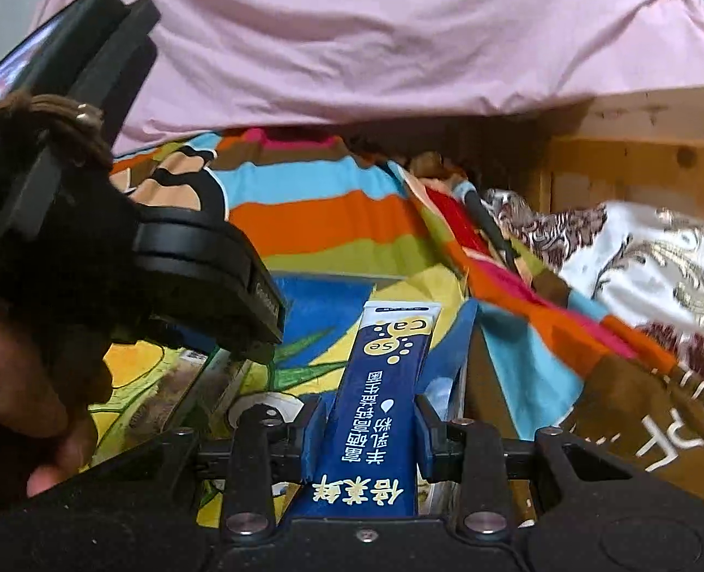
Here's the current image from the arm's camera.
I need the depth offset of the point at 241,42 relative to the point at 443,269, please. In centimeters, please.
The depth offset of the point at 241,42 relative to the point at 443,269 is 30.0cm.
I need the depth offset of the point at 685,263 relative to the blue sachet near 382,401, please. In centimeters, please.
The depth offset of the point at 685,263 relative to the blue sachet near 382,401 is 9.4cm.
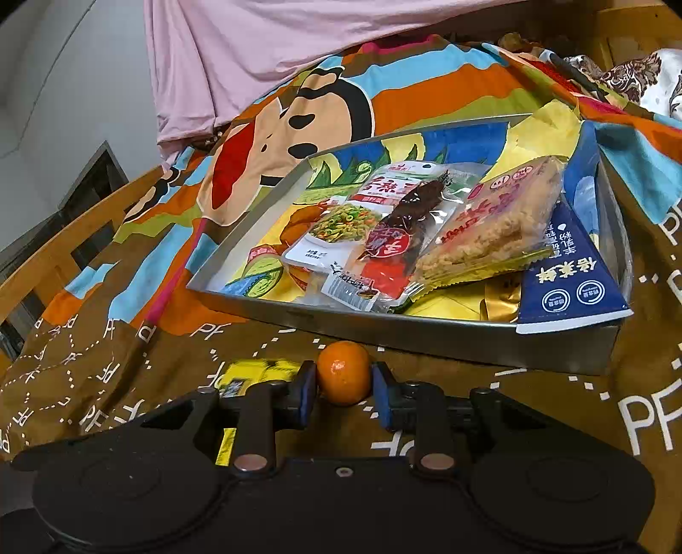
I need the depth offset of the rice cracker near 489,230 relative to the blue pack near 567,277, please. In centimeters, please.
The depth offset of the rice cracker near 489,230 relative to the blue pack near 567,277 is 2.9cm.
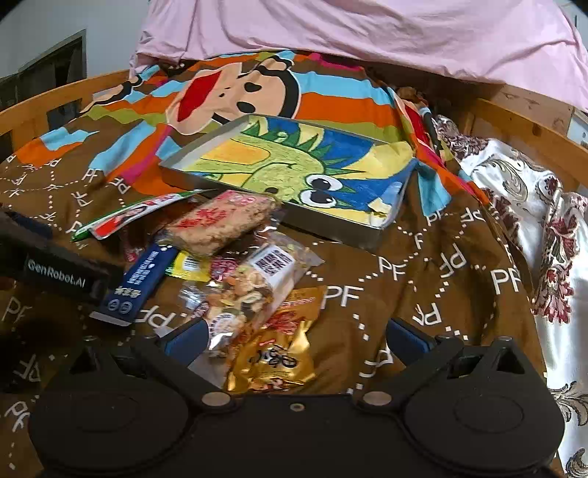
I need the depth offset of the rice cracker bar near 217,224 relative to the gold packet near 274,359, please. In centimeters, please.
The depth offset of the rice cracker bar near 217,224 relative to the gold packet near 274,359 is 6.8cm.
